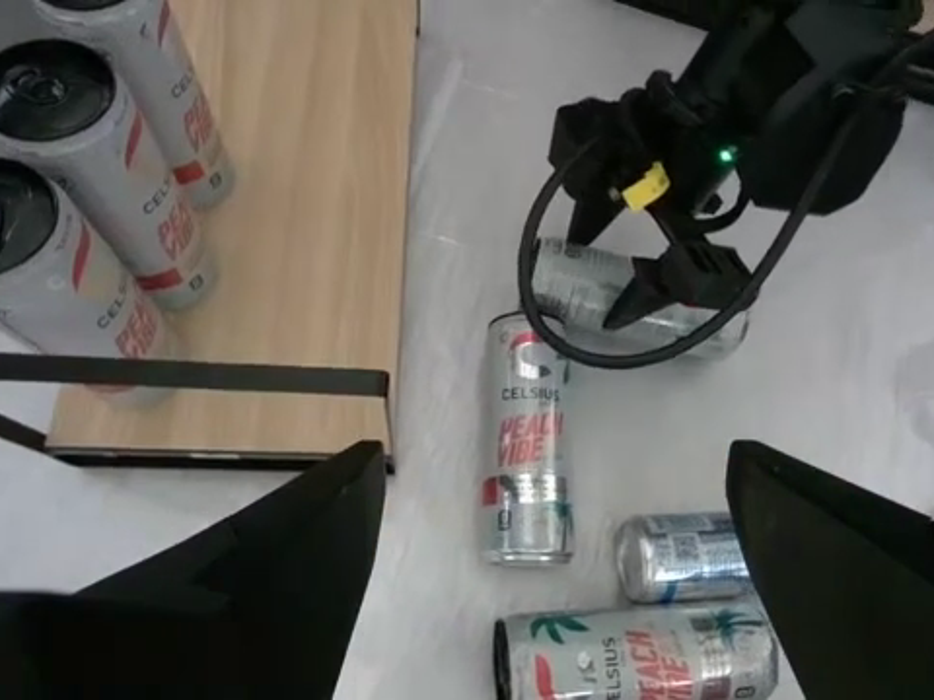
When passing the silver can near (676,551) over to the white canned beverage near (53,104), does the object travel leftward in the photo?
Answer: yes
In the camera's view, which way, left or right, should the white canned beverage near (53,104) be pushed to move it toward the gripper?
Answer: right
On which side of the silver can near (676,551), left or right as the camera sees it, should a brace go so it doesn't tip when the gripper pushes it sideways?
Answer: right
